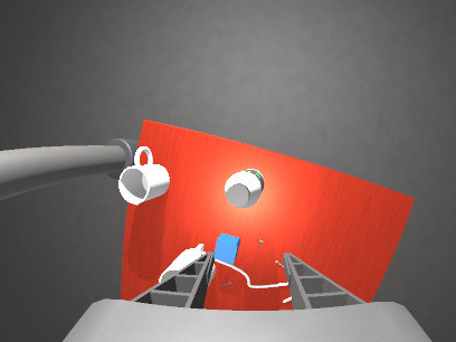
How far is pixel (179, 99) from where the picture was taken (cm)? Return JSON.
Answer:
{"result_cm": 113.5}
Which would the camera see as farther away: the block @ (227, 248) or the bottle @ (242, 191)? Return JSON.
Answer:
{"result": "block"}
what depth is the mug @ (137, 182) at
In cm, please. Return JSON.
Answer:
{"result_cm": 49.5}
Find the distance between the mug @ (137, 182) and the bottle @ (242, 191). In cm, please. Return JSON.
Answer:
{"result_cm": 27.5}
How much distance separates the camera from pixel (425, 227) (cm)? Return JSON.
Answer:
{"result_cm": 92.1}
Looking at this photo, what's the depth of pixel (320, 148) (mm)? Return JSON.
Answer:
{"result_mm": 1019}
